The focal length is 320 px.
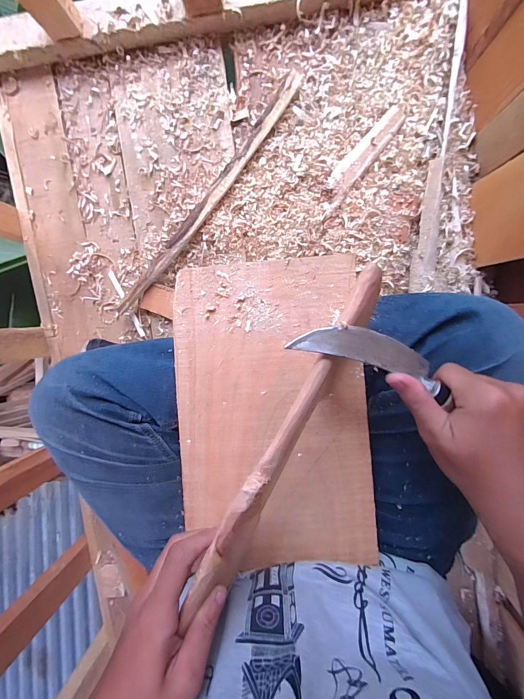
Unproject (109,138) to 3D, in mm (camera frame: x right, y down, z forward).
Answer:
(-237, -329, 499)

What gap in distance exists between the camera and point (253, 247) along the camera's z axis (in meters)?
0.504

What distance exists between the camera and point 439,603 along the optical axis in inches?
13.34

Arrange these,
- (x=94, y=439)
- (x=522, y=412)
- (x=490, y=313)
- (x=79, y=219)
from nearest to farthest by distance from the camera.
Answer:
(x=522, y=412) → (x=490, y=313) → (x=94, y=439) → (x=79, y=219)

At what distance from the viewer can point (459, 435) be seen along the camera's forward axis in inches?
8.55

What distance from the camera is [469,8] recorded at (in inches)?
16.00

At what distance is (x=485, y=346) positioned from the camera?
0.977 feet

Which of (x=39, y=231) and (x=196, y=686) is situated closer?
(x=196, y=686)

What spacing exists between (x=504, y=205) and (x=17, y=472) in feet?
2.482

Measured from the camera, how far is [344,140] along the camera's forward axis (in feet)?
1.531

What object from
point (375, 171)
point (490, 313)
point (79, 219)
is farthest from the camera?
point (79, 219)

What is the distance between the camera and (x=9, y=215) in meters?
0.504

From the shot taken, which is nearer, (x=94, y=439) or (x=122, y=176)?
(x=94, y=439)

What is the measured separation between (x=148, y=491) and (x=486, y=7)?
27.06 inches

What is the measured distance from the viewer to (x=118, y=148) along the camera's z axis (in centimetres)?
50.1

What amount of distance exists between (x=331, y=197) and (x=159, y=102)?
297 millimetres

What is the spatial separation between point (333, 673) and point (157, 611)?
146 mm

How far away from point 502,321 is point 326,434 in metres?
0.201

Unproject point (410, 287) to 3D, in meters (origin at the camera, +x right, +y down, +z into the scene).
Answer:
(0.220, -0.091, 0.476)

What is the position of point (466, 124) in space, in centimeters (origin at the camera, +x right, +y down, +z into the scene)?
(28.0, -30.9, 44.1)

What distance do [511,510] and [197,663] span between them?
237mm

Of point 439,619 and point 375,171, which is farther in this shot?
point 375,171

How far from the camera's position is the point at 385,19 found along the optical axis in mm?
437
